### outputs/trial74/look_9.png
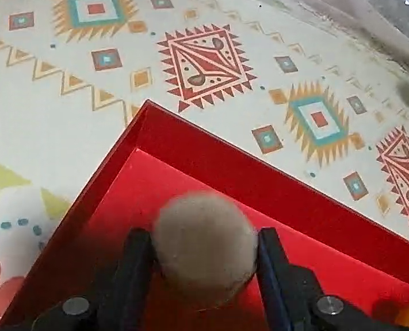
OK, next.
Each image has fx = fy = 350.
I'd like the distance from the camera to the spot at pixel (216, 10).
About 11.0 inches from the camera.
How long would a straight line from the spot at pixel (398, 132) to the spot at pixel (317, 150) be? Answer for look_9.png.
They're about 4.3 inches apart.
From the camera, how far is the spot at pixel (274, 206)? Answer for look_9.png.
Maybe 6.9 inches.
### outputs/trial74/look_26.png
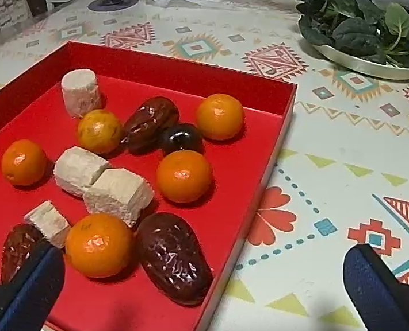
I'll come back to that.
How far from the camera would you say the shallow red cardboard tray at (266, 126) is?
11.0 inches or so.
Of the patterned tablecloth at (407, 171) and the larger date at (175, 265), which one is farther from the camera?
The patterned tablecloth, I'd say.
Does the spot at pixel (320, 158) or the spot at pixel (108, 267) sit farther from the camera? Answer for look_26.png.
The farther one is the spot at pixel (320, 158).
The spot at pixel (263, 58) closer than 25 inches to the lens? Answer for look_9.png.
yep
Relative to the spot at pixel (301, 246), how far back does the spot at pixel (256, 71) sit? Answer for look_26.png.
by 5.8 inches
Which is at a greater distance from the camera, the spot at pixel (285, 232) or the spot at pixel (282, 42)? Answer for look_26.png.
The spot at pixel (282, 42) is farther.
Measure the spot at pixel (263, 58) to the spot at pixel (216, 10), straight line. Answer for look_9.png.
Best guess: 2.5 inches.
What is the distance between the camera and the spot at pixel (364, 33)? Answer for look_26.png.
Around 13.0 inches.
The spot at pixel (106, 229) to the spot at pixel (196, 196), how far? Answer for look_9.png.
I get 2.3 inches.
